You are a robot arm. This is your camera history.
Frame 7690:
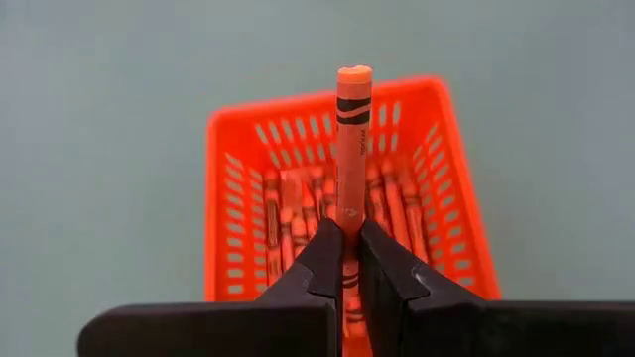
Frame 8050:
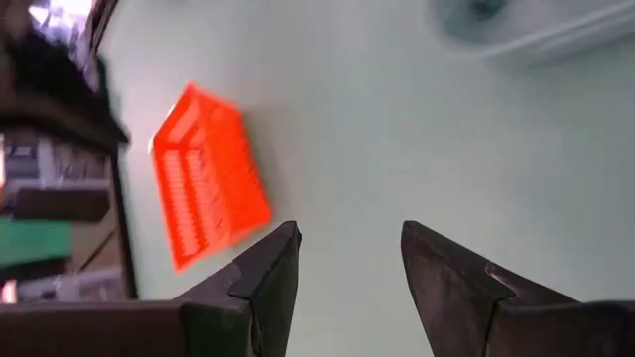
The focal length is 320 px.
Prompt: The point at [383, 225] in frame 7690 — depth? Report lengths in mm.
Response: About 175 mm from the camera.

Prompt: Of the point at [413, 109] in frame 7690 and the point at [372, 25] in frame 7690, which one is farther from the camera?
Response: The point at [372, 25] in frame 7690, it's more distant.

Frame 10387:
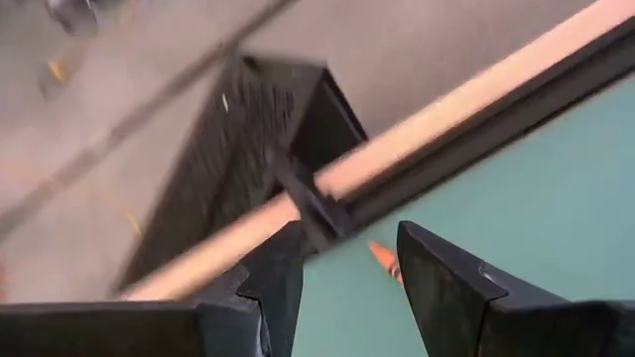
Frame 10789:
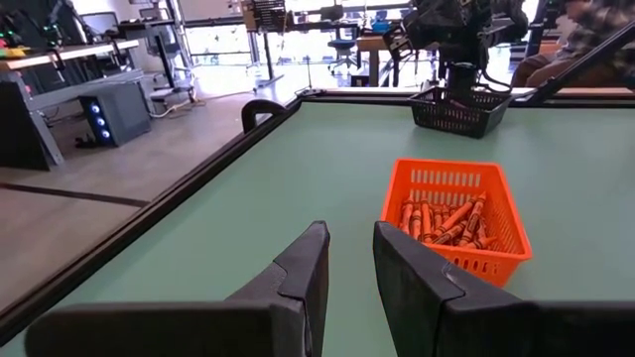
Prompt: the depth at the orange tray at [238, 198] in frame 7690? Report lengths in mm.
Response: Approximately 166 mm.

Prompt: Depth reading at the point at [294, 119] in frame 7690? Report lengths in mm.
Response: Maybe 157 mm.

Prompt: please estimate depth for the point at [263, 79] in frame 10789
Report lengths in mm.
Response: 3653 mm from the camera.

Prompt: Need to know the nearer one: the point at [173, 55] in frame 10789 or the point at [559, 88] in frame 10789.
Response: The nearer one is the point at [559, 88] in frame 10789.

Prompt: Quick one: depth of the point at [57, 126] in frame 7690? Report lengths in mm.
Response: 242 mm.

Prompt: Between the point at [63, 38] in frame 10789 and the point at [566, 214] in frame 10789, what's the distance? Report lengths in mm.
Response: It's about 3807 mm.

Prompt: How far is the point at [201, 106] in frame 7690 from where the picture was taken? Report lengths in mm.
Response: About 229 mm.

